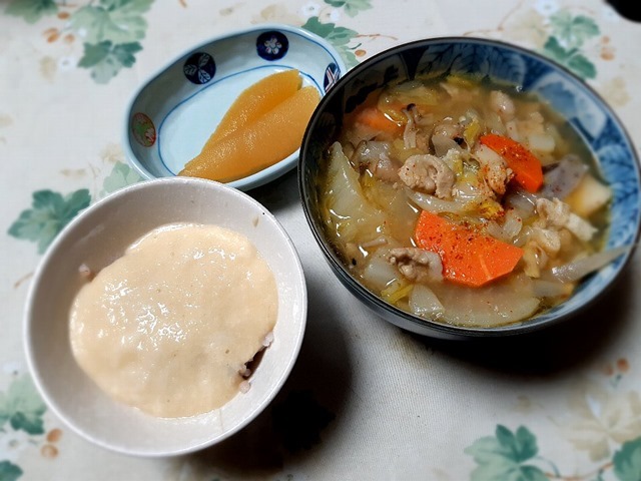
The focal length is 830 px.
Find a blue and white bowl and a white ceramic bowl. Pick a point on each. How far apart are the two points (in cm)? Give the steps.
Blue and white bowl: at (213, 92), depth ≈ 43.3 cm
White ceramic bowl: at (106, 248), depth ≈ 35.0 cm
Gap across the image ≈ 8.8 cm
Depth gap = 43.3 - 35.0 = 8.3 cm
Total distance = √(gap across the image² + depth gap²) = √(8.8² + 8.3²) = 12.1 cm
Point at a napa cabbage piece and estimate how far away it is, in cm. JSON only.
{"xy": [349, 202], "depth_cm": 35.7}
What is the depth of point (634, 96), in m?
0.417
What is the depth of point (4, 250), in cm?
39.9
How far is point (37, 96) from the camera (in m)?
0.437
